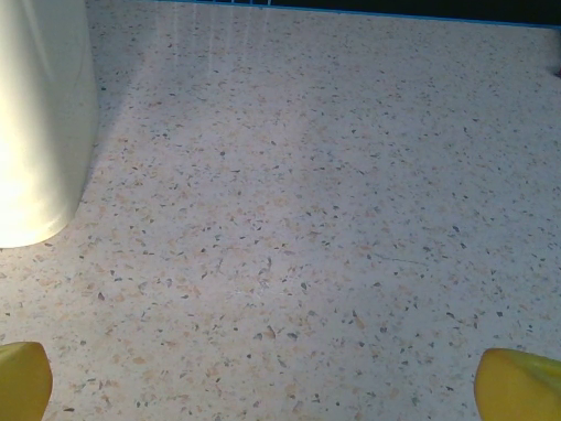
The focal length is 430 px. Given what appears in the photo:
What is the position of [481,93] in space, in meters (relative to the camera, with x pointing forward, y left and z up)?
(0.355, -0.162, 0.095)

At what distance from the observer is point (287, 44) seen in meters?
0.36

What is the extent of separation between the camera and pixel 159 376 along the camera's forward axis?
0.16m

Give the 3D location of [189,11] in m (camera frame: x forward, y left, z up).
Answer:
(0.371, 0.080, 0.174)

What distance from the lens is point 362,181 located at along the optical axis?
258 millimetres

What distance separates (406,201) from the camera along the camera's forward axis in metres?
0.25

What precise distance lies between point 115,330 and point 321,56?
27.1 cm

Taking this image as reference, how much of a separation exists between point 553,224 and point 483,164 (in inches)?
2.17

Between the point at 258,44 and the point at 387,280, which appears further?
the point at 258,44

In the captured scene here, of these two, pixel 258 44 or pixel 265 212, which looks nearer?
pixel 265 212

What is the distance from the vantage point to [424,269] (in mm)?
220

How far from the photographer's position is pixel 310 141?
275 mm

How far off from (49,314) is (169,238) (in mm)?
62

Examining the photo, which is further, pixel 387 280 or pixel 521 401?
pixel 387 280

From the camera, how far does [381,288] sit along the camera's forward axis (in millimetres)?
208

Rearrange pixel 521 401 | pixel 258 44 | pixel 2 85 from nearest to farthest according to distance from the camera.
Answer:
pixel 521 401, pixel 2 85, pixel 258 44

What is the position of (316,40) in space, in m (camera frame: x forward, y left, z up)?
(0.371, -0.031, 0.146)

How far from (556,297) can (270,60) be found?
0.25 metres

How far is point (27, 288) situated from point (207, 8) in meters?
0.30

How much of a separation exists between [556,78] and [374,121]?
8.27 inches

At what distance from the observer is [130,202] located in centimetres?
21.6

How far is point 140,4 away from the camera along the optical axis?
0.36 meters

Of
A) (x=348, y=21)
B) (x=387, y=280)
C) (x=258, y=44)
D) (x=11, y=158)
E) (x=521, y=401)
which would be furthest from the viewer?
(x=348, y=21)
